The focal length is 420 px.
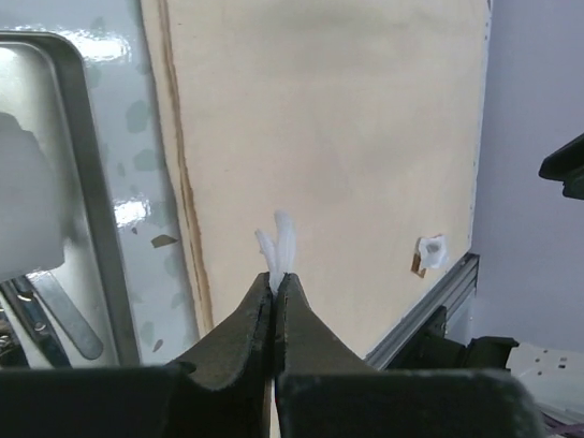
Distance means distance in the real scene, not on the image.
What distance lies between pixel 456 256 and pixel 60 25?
70.0 centimetres

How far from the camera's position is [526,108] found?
717mm

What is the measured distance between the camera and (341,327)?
456 millimetres

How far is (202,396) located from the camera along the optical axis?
4.3 cm

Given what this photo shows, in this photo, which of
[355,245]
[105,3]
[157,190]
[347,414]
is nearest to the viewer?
[347,414]

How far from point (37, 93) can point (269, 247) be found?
13.9 centimetres

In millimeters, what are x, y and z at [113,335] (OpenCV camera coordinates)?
(-104, 68, 246)

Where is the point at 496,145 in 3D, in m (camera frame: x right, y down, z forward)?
(0.382, -0.137, 0.764)

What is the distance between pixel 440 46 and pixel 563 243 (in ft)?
1.50

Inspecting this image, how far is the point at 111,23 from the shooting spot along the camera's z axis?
213 millimetres

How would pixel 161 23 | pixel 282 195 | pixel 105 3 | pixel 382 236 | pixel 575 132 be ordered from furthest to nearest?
1. pixel 575 132
2. pixel 382 236
3. pixel 282 195
4. pixel 161 23
5. pixel 105 3

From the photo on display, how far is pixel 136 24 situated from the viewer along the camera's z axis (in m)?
0.22

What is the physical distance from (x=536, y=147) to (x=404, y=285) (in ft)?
1.27

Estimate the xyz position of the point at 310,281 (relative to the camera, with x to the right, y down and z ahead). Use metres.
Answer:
(0.018, 0.058, 0.391)

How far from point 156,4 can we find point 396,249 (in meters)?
0.40

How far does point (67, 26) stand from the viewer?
19.8 centimetres

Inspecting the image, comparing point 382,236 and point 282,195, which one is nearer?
point 282,195

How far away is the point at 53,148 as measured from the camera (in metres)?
0.20

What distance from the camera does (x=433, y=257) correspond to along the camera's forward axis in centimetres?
62.5

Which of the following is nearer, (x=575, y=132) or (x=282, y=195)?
(x=282, y=195)

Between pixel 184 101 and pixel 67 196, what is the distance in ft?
0.28

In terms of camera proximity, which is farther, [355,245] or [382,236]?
[382,236]

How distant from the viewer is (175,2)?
232 millimetres
